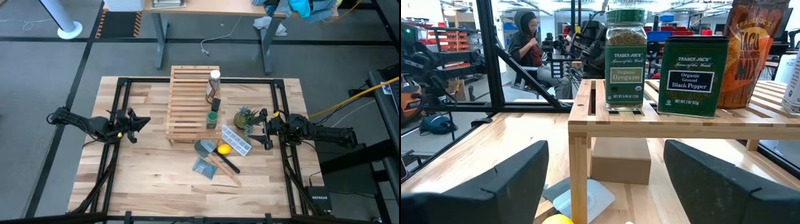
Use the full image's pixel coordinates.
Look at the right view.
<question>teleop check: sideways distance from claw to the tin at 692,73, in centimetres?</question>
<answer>10.0 centimetres to the right</answer>
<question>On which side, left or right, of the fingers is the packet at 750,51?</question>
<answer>Right</answer>
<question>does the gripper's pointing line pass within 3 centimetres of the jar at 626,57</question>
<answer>No</answer>
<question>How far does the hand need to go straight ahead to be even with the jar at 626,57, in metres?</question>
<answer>0.135 metres</answer>
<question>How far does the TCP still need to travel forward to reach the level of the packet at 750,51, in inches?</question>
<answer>6.1 inches</answer>
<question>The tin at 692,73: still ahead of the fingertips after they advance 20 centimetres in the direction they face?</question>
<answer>No</answer>
